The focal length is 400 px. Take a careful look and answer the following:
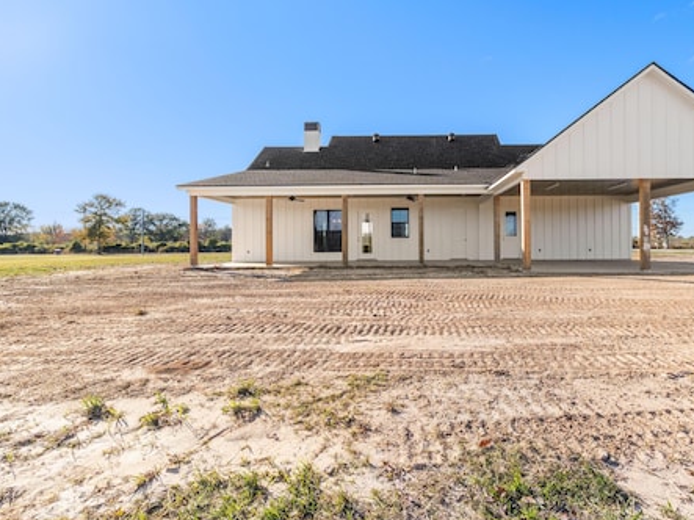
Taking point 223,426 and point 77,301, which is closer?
point 223,426

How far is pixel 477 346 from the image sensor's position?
4318 millimetres

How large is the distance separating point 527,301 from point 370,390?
192 inches

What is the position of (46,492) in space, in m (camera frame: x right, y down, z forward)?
(-1.53, 1.20, 2.27)

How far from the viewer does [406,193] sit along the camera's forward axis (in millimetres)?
14394

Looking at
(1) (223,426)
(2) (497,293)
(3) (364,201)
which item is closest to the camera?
(1) (223,426)

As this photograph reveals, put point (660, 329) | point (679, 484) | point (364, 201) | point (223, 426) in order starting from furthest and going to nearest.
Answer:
1. point (364, 201)
2. point (660, 329)
3. point (223, 426)
4. point (679, 484)

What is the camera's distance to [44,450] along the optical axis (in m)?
2.67

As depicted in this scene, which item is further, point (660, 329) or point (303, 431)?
point (660, 329)

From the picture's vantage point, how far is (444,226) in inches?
694

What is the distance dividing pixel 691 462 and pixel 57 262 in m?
25.7

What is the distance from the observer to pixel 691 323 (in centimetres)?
503

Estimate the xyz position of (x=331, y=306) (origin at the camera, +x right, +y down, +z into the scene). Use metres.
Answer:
(-0.23, 0.81, 7.14)

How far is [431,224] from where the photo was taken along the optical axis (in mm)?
17659

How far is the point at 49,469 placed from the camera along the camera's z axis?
2.48m

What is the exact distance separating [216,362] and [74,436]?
1437 millimetres

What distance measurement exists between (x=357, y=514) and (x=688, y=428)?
2.22 meters

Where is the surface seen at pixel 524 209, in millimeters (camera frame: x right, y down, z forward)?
(5534, -1578, 11887)

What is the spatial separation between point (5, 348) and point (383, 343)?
425 cm

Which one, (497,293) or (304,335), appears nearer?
(304,335)

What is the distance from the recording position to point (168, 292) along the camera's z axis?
954 cm

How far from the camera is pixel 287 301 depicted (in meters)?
7.83

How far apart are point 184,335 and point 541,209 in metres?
16.3
